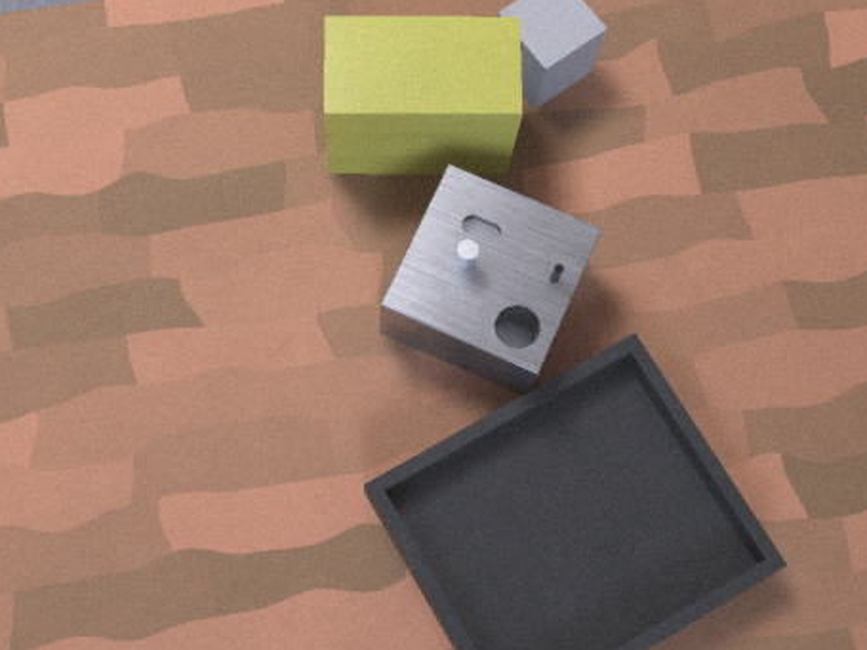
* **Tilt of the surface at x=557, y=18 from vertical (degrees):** 90
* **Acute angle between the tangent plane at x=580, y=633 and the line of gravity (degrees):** 90
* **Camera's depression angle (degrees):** 71
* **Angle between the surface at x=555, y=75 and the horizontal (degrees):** 89
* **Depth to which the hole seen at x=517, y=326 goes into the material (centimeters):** 2.1
